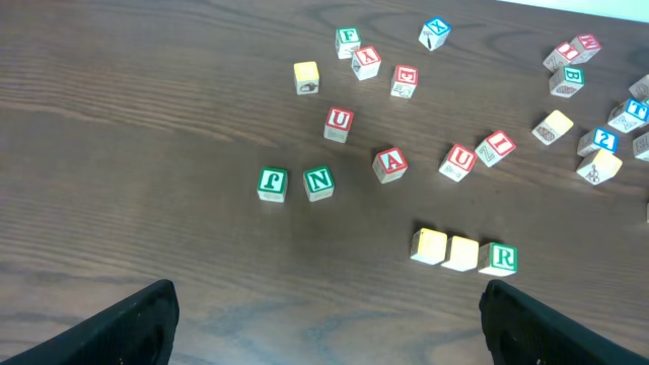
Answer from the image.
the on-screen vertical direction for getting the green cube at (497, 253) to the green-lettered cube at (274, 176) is up
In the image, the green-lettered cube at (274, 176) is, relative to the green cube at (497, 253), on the left.
